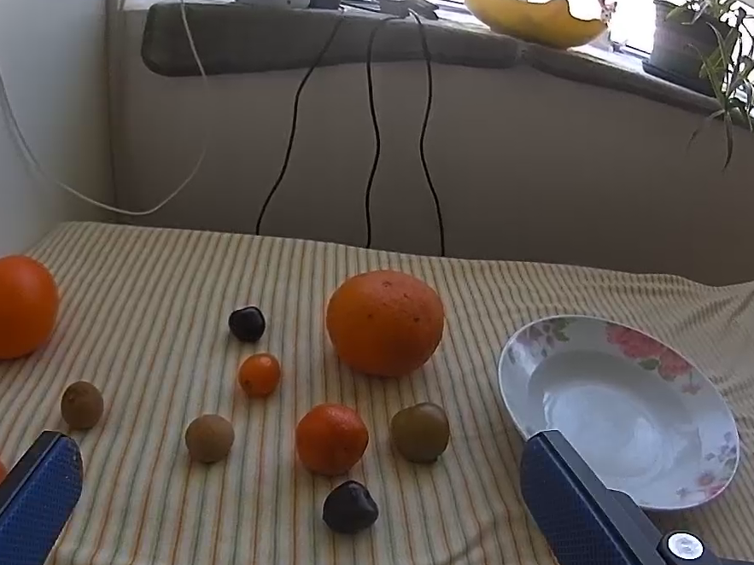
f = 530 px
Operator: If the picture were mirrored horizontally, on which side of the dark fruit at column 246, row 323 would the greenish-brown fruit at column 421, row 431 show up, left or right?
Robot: Left
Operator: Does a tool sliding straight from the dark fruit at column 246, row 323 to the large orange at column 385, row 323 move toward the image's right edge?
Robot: Yes
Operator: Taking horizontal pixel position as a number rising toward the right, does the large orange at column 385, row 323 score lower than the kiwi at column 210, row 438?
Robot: No
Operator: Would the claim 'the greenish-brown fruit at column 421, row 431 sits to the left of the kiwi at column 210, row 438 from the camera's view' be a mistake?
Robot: Yes
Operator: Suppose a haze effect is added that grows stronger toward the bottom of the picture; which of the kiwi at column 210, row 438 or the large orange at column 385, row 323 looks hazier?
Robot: The kiwi
